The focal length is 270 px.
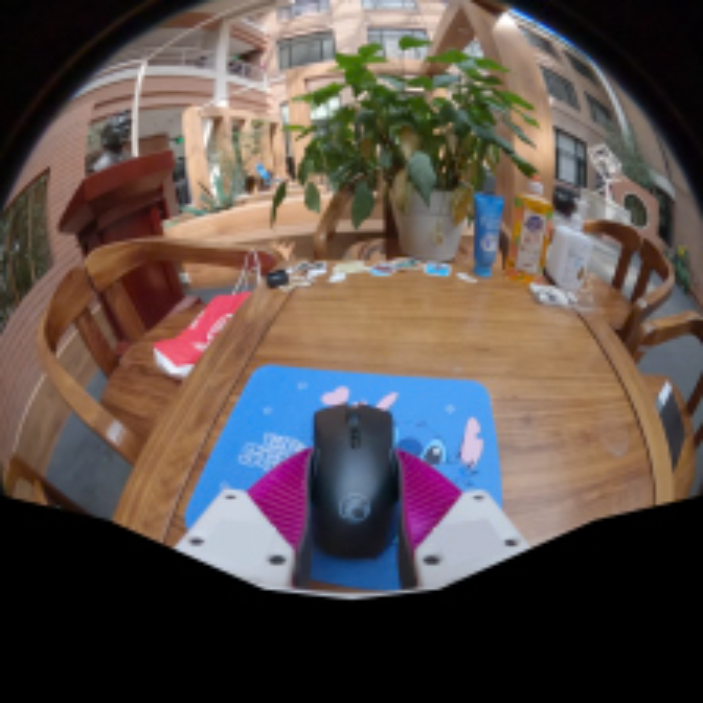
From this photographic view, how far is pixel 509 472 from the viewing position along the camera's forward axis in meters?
0.192

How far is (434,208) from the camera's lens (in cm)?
75.7

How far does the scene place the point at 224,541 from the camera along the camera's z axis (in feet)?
0.210

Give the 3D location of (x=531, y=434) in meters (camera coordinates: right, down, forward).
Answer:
(0.175, 0.082, 0.216)

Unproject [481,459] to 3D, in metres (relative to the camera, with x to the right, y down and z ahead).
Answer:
(0.112, 0.094, 0.204)

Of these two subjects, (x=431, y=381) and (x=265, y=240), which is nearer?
(x=431, y=381)

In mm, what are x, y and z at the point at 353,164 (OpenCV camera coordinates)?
(4, -649, 800)

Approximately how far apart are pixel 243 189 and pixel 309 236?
5.021 meters

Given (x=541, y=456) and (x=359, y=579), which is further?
(x=541, y=456)

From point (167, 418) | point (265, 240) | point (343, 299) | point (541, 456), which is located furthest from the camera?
point (265, 240)

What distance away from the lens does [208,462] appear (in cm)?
21.5

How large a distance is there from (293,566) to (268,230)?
6.282 feet

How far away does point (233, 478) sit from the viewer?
205 millimetres

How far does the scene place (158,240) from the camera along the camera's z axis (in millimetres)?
691

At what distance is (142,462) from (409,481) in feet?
0.901

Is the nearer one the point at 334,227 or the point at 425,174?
the point at 425,174

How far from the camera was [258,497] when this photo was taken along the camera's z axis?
0.311 ft

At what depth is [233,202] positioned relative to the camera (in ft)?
8.313

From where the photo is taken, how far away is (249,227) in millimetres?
1929

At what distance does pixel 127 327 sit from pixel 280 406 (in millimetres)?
819

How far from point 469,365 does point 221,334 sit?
33.9 centimetres

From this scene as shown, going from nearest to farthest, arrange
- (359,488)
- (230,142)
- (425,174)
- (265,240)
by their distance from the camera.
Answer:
(359,488), (425,174), (265,240), (230,142)

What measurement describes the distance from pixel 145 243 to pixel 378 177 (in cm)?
80.2
